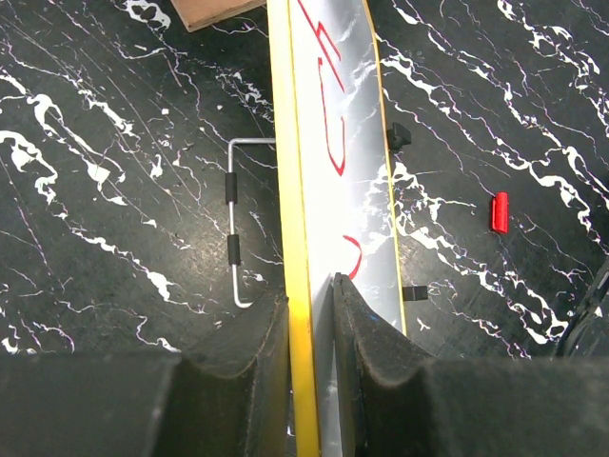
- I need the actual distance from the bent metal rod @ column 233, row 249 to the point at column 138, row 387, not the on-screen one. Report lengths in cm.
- From the bent metal rod @ column 233, row 249 to the point at column 138, row 387 it is 33.5 centimeters.
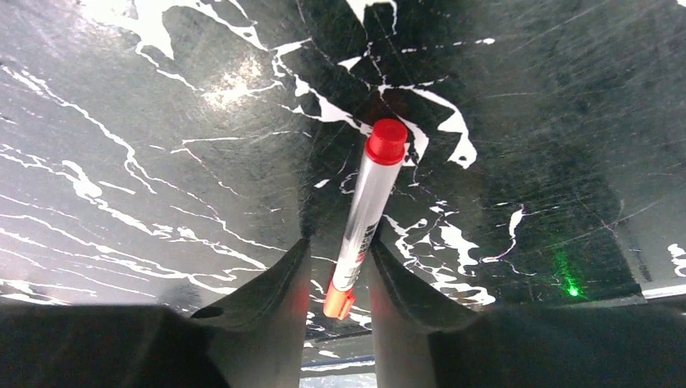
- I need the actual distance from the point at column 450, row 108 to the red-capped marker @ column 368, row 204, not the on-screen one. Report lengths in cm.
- From the point at column 450, row 108 to the red-capped marker @ column 368, row 204 it is 3.9 centimeters.
